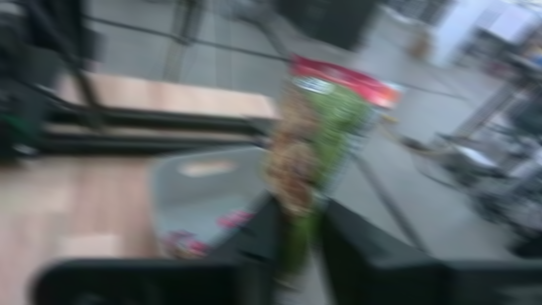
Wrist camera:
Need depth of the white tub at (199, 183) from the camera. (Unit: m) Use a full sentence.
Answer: The distance between the lens and the white tub at (199, 183) is 0.32 metres.
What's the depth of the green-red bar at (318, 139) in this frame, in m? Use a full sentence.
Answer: Along the camera's viewing axis, the green-red bar at (318, 139) is 0.09 metres out.
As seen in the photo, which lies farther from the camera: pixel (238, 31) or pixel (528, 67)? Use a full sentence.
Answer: When pixel (238, 31) and pixel (528, 67) are compared by camera distance, the farther is pixel (238, 31).
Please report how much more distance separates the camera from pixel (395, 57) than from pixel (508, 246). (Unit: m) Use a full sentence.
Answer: Pixel (395, 57) sits deeper in the scene than pixel (508, 246), by 2.43 metres.
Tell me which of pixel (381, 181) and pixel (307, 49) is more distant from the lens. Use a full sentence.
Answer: Measured from the camera, the farther of pixel (381, 181) and pixel (307, 49) is pixel (307, 49).
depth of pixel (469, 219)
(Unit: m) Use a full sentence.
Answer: Pixel (469, 219) has a depth from the camera of 1.97 metres.
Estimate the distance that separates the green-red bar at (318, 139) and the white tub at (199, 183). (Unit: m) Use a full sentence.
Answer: A string stretched from the green-red bar at (318, 139) to the white tub at (199, 183) would measure 0.25 metres.
